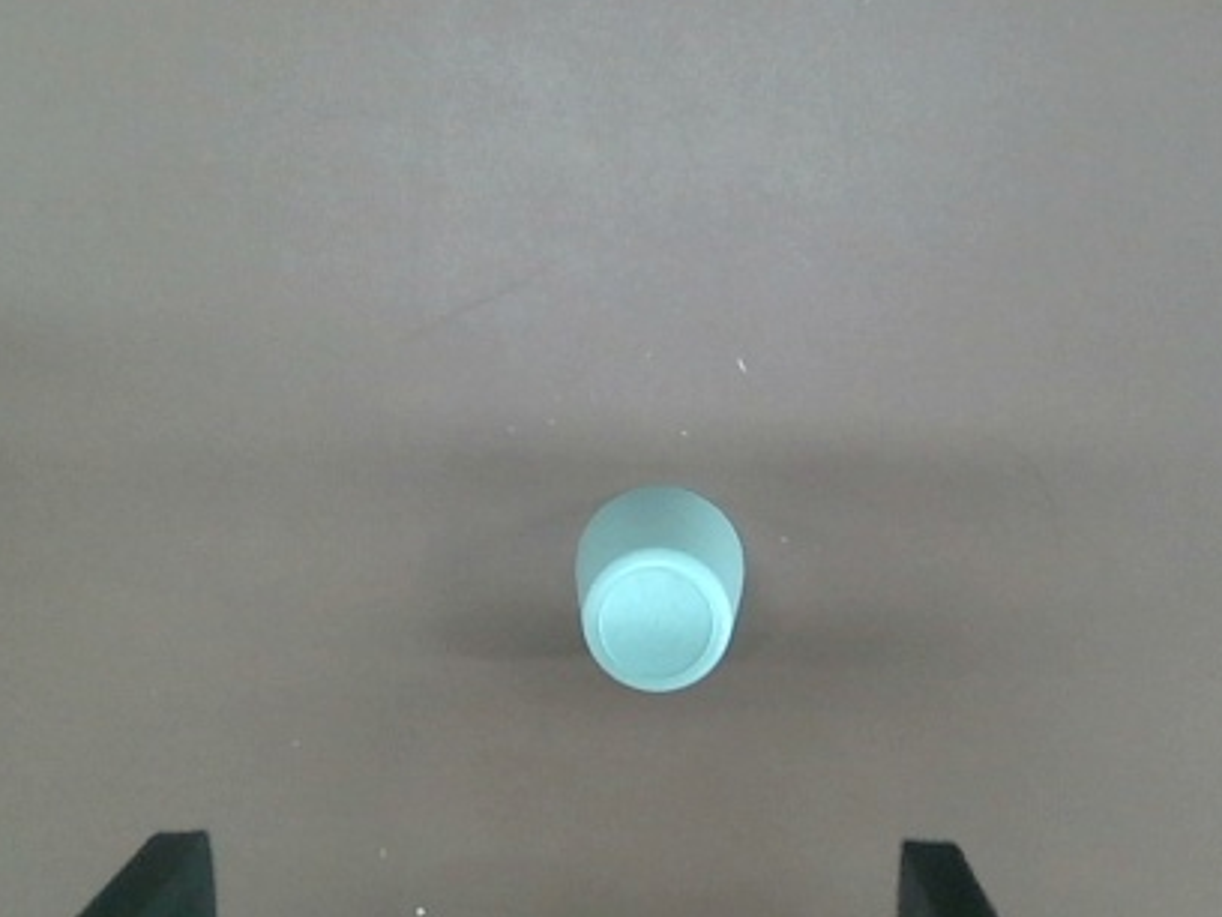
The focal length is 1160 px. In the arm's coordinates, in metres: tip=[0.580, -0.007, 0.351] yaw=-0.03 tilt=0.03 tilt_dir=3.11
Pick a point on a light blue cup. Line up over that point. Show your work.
Light blue cup: pixel (660, 558)
Spot straight below the gripper: (639, 489)
Error right in the picture ≈ 0.009 m
Error up in the picture ≈ -0.015 m
Picture right, in the arm's axes = (cos(yaw), sin(yaw)) = (cos(-0.03), sin(-0.03)) = (1.000, -0.030)
Picture up, in the arm's axes = (-sin(yaw), cos(yaw)) = (0.030, 1.000)
Move = error right · picture right + error up · picture up = 0.009 · (1.000, -0.030) + (-0.015) · (0.030, 1.000) = (0.009, -0.015) m
Goal = tip + move = (0.580, -0.007) + (0.009, -0.015) = (0.589, -0.022) m
Distance to move = √(0.009² + (-0.015)²) = 0.017 m
Lined up to begin with (within 0.02 m)? 0.017 < 0.02, so yes
